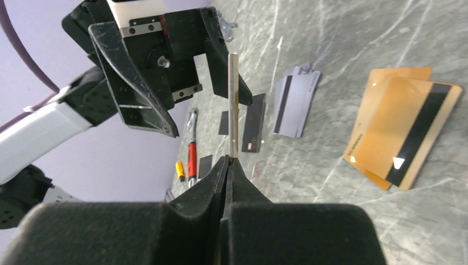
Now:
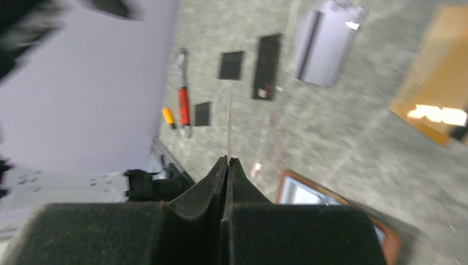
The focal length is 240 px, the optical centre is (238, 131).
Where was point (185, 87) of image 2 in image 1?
[194, 142]
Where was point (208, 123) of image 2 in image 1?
hidden
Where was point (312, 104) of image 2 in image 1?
[286, 155]
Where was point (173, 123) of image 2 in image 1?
[182, 176]
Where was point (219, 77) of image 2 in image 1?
[220, 132]
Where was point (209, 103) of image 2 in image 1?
[211, 156]
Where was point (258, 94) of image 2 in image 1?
[246, 146]
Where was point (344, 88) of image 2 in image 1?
[309, 139]
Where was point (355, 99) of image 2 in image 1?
[317, 149]
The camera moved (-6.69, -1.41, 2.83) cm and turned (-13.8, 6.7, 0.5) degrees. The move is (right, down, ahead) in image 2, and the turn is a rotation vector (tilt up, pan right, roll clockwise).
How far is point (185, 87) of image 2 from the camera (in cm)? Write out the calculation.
In image 1: (194, 142)
Lens distortion: small
Without the rotation = (194, 142) rotated by (13.8, -6.7, -0.5) degrees = (163, 84)
Shift in x = 163 - 185 = -22 px
Pixels from centre = 163 - 238 = -75 px
Depth = (focal length * move right - pixels from centre * move ahead) / shift = (240 * (-6.69) - (-75) * 2.83) / (-22) = (-1605.6 - (-212.25)) / (-22) = -1393.35 / (-22) = 63.3 cm
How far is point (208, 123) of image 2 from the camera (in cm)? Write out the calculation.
In image 1: hidden, so can't triangulate
Depth by eye ≈ 52.7 cm
